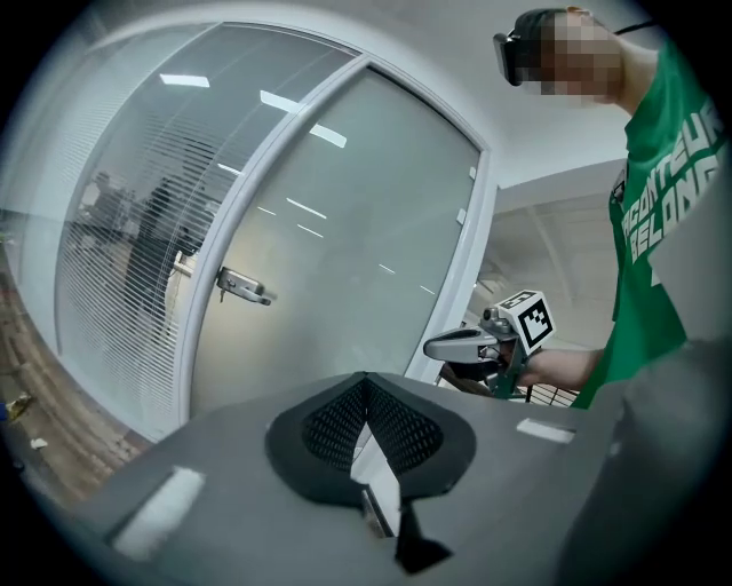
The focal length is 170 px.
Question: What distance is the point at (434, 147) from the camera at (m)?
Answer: 0.725 m

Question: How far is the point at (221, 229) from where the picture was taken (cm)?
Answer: 44.0 cm

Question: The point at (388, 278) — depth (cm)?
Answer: 70.8 cm

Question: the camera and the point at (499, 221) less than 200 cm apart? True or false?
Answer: False

